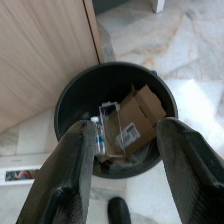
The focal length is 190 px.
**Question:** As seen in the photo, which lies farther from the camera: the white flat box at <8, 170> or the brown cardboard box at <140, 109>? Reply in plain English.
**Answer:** In terms of distance to the camera, between the white flat box at <8, 170> and the brown cardboard box at <140, 109> the larger belongs to the white flat box.

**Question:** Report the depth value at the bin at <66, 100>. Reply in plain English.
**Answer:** The range from the camera to the bin at <66, 100> is 0.483 metres.

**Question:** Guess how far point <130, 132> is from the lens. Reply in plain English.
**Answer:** The depth of point <130, 132> is 0.582 metres.

